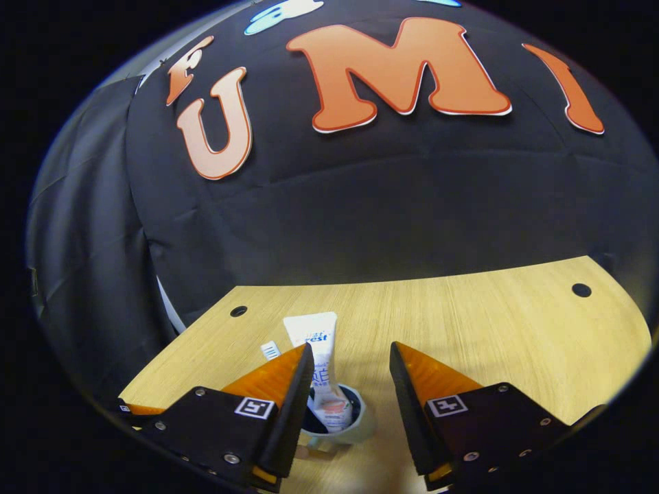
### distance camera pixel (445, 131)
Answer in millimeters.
Roughly 311mm from the viewpoint.

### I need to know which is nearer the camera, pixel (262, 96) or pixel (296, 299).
Pixel (262, 96) sits closer.

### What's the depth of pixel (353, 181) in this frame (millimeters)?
The camera is 431mm from pixel (353, 181).

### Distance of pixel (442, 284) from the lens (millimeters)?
Maybe 439mm.

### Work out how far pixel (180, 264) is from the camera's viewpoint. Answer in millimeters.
It's about 838mm away.

